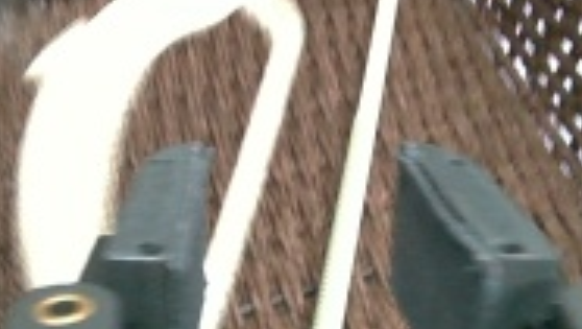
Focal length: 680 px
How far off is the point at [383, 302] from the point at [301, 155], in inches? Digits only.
2.7
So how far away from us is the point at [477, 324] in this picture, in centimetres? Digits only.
7.8
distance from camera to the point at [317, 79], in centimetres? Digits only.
30.8
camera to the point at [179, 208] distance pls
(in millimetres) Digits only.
87
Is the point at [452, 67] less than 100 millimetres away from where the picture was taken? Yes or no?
No.
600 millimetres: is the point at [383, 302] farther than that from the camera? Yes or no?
No.
